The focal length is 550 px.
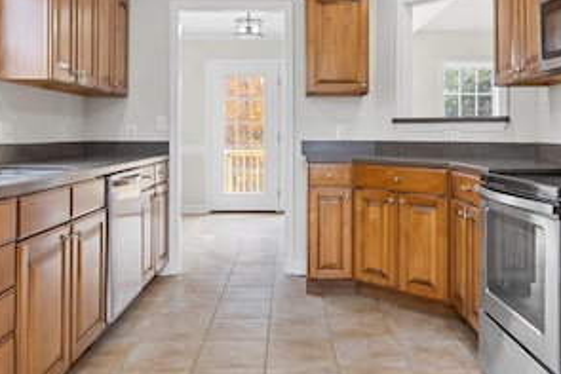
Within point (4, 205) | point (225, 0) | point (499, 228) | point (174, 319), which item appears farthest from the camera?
point (225, 0)

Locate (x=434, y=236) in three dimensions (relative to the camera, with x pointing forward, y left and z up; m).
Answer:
(3.30, -0.91, -0.27)

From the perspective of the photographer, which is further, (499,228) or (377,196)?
(377,196)

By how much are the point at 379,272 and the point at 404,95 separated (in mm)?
1364

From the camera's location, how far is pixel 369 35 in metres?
4.13

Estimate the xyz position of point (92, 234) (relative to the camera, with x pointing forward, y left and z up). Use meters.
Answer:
(2.78, 0.92, -0.22)

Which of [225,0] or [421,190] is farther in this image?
[225,0]

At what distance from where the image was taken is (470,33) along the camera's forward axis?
21.7ft

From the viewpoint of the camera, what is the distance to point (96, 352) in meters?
2.96

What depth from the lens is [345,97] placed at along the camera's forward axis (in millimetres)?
4261

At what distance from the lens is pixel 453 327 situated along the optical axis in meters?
3.28

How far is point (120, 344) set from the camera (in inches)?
120

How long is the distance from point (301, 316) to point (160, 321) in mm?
834

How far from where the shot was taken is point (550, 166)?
112 inches

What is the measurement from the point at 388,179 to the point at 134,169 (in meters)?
1.60

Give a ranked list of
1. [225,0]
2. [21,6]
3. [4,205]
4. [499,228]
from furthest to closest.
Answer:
1. [225,0]
2. [21,6]
3. [499,228]
4. [4,205]

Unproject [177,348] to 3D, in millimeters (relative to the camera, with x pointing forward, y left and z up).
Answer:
(3003, 525, -809)

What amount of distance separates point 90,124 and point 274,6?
172 cm

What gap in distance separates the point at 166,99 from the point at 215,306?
166 cm

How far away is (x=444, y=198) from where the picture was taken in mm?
3234

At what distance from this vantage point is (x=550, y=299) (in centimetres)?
198

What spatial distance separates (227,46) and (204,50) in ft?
1.01

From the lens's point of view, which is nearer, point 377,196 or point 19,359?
point 19,359
